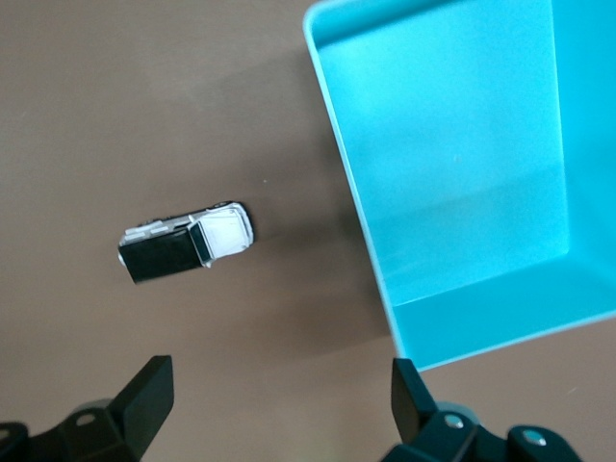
Operator: How far does the arm still need to advance before the fingertips are even with the bin at column 500, row 332?
Robot: 184 mm
